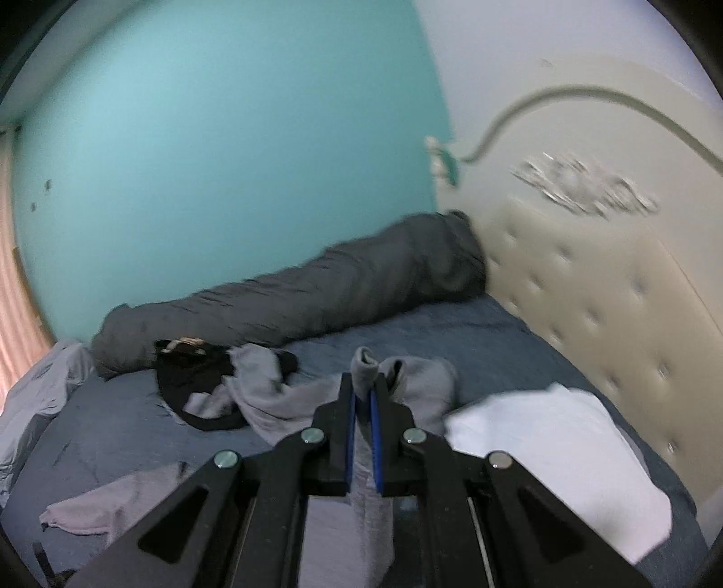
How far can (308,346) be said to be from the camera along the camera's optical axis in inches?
33.74

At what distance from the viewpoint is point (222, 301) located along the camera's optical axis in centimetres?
96.6

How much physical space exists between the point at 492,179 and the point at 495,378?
508 mm

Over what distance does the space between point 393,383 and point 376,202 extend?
3.383 ft

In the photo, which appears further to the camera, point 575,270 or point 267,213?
point 267,213

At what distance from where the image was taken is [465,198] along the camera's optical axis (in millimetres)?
826

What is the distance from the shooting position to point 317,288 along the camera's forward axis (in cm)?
89.7

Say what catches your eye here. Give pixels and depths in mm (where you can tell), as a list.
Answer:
- cream tufted headboard [610,317]
- turquoise wall [226,158]: 922 mm

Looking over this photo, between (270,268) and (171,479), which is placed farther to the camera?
(270,268)

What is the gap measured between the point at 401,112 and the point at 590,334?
1.02 m

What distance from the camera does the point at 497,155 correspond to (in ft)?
1.82

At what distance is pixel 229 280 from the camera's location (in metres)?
1.10

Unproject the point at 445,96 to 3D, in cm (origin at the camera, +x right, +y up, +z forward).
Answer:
(35.1, 86.5, 84.6)

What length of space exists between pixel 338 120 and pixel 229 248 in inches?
27.23

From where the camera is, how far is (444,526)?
4.4 centimetres

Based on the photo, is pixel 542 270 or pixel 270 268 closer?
pixel 542 270

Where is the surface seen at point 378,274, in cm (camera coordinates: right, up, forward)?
(5.9, 10.6, 85.2)

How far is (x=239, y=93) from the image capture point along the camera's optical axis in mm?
811
